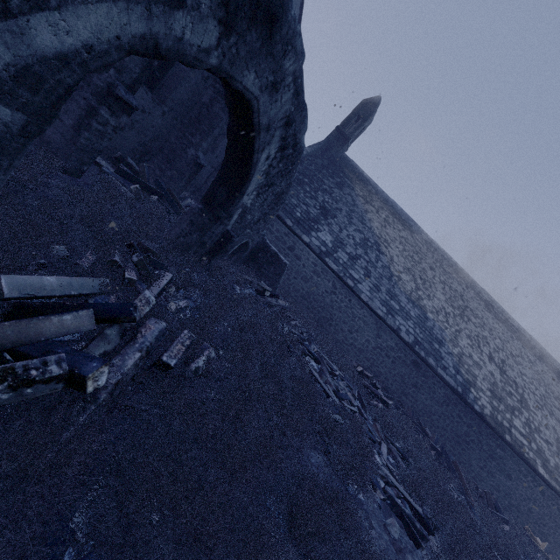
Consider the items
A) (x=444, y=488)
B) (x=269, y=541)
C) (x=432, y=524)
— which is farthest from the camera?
(x=444, y=488)

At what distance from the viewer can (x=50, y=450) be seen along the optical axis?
1.97 m

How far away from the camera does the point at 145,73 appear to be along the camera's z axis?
20.4ft

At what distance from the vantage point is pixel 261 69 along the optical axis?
163 inches

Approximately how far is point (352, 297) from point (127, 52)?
12.6 m

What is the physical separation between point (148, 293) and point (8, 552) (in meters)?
2.73

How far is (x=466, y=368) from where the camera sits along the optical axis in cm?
1445

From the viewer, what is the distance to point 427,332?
1441 centimetres

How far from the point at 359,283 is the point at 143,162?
34.9 ft

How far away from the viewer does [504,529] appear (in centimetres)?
1041

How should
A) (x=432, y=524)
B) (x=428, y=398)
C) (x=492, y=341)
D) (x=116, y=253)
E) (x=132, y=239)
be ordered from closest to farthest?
1. (x=116, y=253)
2. (x=132, y=239)
3. (x=432, y=524)
4. (x=428, y=398)
5. (x=492, y=341)

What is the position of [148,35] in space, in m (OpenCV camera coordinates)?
(-1.29, -2.40, 2.75)

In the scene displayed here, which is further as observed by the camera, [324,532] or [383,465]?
[383,465]

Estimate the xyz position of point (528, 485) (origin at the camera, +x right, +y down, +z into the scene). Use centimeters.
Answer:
(1201, 993, 1355)

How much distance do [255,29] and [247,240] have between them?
6615mm

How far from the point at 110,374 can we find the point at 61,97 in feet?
8.76

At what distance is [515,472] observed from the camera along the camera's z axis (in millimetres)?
13570

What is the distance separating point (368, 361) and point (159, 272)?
38.0 ft

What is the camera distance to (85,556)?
186cm

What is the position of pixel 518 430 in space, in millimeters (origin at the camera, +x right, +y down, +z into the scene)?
(11915, 7499, 13992)

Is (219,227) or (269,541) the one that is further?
(219,227)

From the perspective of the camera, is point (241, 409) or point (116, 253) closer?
point (241, 409)

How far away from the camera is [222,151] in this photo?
45.0 feet
